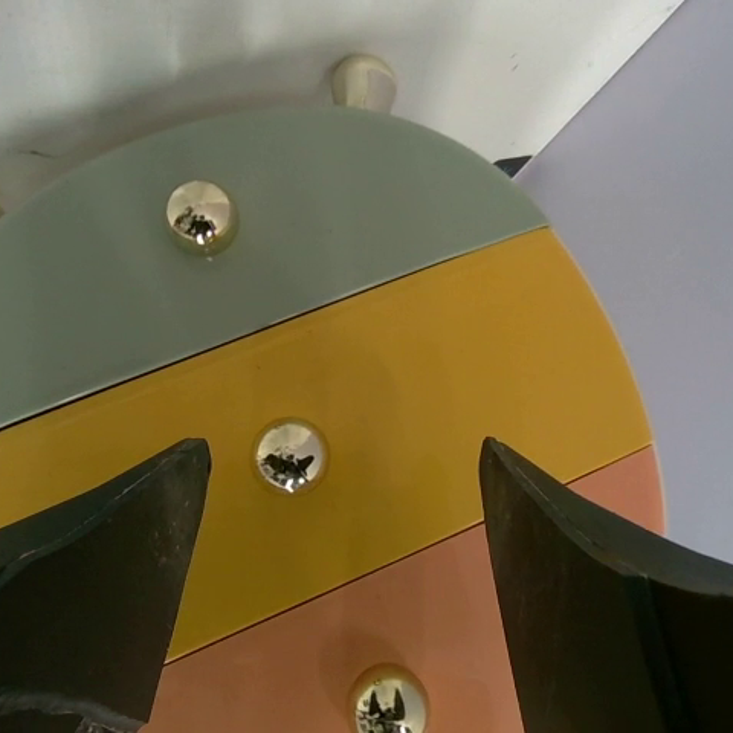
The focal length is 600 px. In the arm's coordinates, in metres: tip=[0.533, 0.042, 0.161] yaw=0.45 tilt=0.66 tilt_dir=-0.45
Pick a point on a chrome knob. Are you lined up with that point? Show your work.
Chrome knob: pixel (390, 695)
Spot straight below the gripper: (141, 5)
Error right in the image ~ -0.017 m (measured parallel to the ground, though from here the point appears right of the landing spot)
Error up in the image ~ -0.017 m
Image right, in the arm's axes = (cos(yaw), sin(yaw)) = (cos(0.45), sin(0.45)) = (0.900, 0.435)
Image up, in the arm's axes = (-sin(yaw), cos(yaw)) = (-0.435, 0.900)
Move = error right * image right + error up * image up = -0.017 * (0.900, 0.435) + (-0.017) * (-0.435, 0.900) = (-0.008, -0.023) m
Target = tip + move = (0.533, 0.042) + (-0.008, -0.023) = (0.525, 0.019) m
Distance to move = sqrt((-0.008)**2 + (-0.023)**2) = 0.024 m
Lined up (within 0.02 m)? 0.024 >= 0.02, so no
